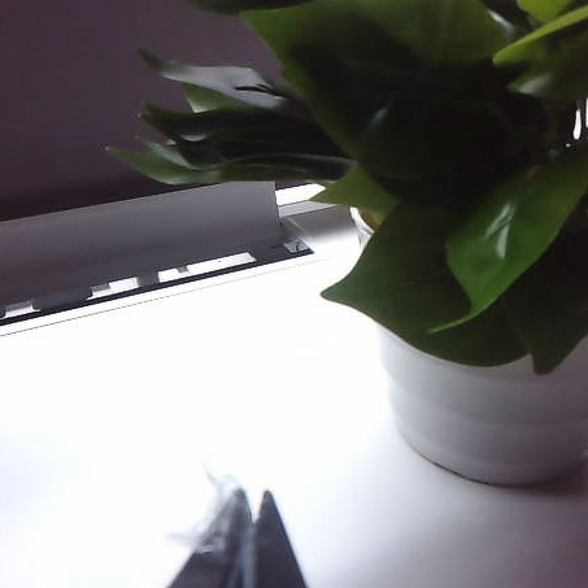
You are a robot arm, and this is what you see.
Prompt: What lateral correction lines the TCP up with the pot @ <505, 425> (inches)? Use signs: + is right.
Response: +4.0

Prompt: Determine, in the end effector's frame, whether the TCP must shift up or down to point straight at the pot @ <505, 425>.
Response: down

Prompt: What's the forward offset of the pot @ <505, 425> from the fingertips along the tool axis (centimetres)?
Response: 14.9

